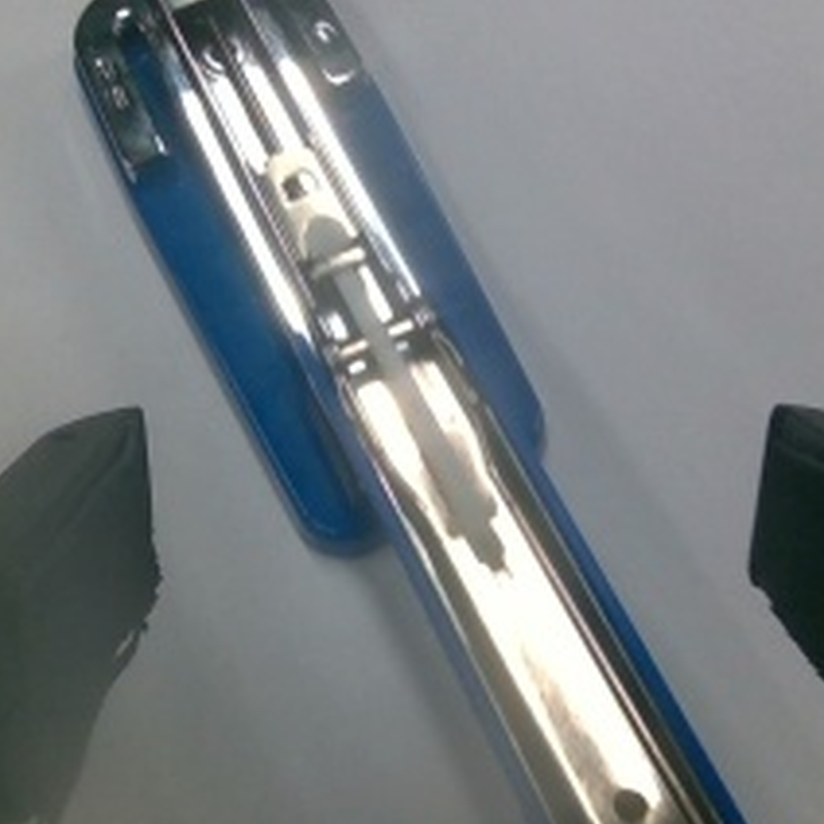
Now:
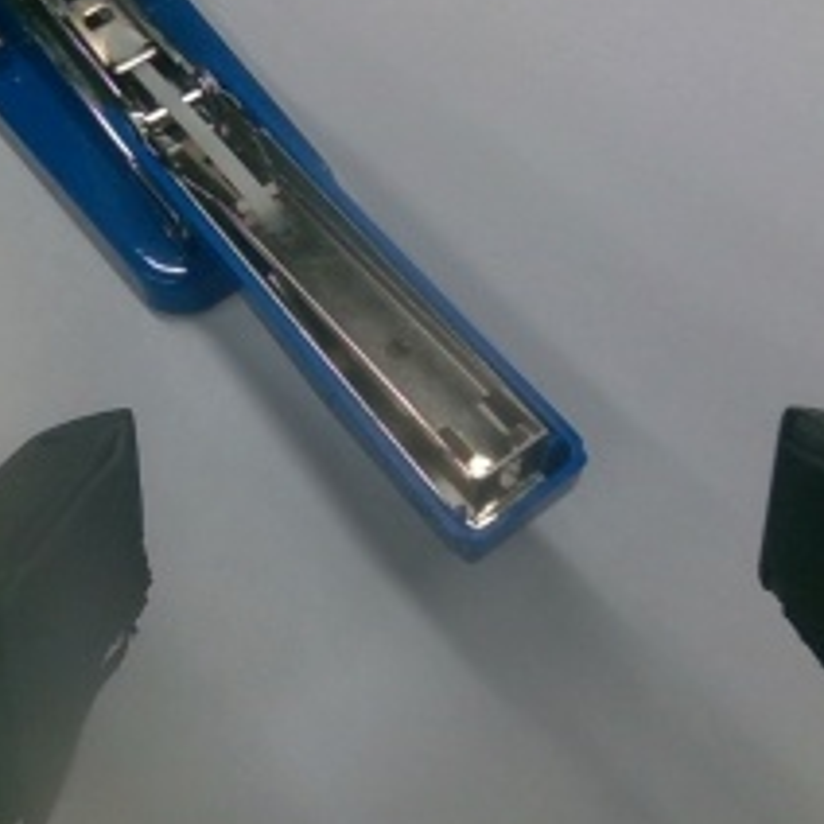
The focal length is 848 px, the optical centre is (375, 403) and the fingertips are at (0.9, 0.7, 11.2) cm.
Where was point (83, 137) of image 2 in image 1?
[252, 301]
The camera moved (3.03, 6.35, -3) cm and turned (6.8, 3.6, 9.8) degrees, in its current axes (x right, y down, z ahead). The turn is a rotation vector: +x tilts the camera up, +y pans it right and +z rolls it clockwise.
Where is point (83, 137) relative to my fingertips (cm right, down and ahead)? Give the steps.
In image 1: (252, 301)
Lens distortion: small
Corrected for the turn = (252, 301) rotated by (-6.8, -3.6, -9.8) degrees = (191, 428)
Shift in y = 428 - 137 = 291 px
Pixels from centre = 428 - 403 = 25 px
Depth = (focal length * move down - pixels from centre * move ahead) / shift = (848 * 6.35 - 25 * (-3)) / 291 = (5384.8 - (-75)) / 291 = 5459.8 / 291 = 18.8 cm
Right of the camera = (x - centre x) * depth / focal length = (83 - 375) * 18.8 / 848 = -6.5 cm
Down from the camera = (y - centre y) * depth / focal length = (137 - 403) * 18.8 / 848 = -5.9 cm
From the fingertips = (right, down, depth) - fingertips = (-6.5, -5.9, 18.8) - (0.9, 0.7, 11.2) = (-7.4, -6.6, 7.6) cm
Between the fingers? no
